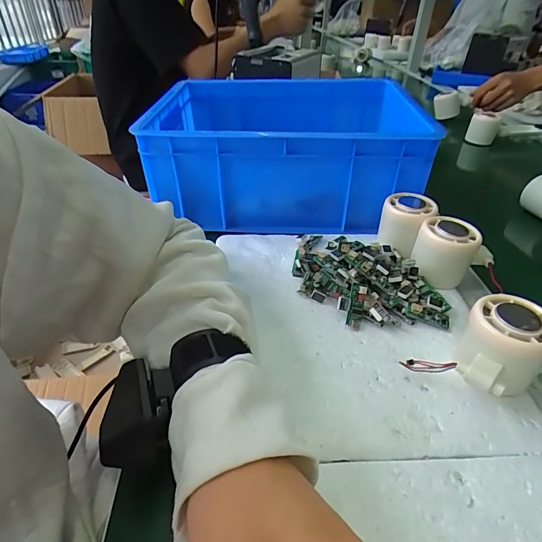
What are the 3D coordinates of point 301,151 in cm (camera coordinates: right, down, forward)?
(3.3, -12.6, 39.2)

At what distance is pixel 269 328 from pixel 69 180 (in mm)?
188

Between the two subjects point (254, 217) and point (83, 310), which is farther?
point (254, 217)

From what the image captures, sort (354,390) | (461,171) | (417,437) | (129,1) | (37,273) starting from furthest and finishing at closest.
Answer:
1. (461,171)
2. (129,1)
3. (354,390)
4. (417,437)
5. (37,273)

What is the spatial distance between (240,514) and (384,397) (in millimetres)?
159

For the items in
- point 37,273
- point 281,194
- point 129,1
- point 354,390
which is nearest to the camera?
point 37,273

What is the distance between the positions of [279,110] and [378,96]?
0.483ft

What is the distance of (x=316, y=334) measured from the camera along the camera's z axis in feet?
1.049

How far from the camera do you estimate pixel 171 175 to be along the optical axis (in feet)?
1.375

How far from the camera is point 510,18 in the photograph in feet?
5.233

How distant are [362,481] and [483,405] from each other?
0.109 m

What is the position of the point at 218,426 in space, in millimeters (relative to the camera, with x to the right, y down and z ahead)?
(-25, 73, 175)

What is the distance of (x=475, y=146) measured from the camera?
2.609 ft

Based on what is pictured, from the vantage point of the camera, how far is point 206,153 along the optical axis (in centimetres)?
40.3

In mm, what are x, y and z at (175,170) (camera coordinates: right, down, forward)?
(-108, -114, 420)

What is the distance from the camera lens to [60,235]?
22.7 centimetres

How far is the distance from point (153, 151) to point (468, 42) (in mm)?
1320

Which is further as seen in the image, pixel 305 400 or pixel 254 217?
pixel 254 217

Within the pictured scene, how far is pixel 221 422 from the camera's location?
6.98 inches

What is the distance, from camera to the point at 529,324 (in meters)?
0.253

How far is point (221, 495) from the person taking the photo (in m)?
0.152

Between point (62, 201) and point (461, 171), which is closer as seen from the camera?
point (62, 201)

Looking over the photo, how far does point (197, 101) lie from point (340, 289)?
427mm
